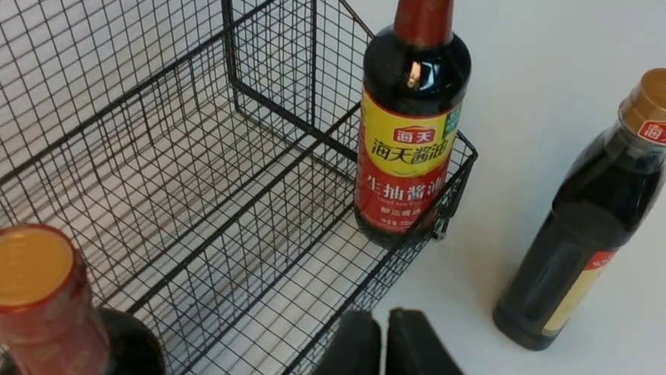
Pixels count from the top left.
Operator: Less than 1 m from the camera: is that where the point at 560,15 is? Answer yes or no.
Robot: yes
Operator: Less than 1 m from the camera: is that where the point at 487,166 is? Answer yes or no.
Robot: yes
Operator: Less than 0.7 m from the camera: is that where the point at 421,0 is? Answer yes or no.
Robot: yes
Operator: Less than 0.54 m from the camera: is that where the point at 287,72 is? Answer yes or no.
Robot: no
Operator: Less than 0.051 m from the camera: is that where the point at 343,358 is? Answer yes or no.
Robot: no
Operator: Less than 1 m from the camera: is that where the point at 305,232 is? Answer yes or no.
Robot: yes
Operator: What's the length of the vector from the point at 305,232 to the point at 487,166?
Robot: about 0.188 m
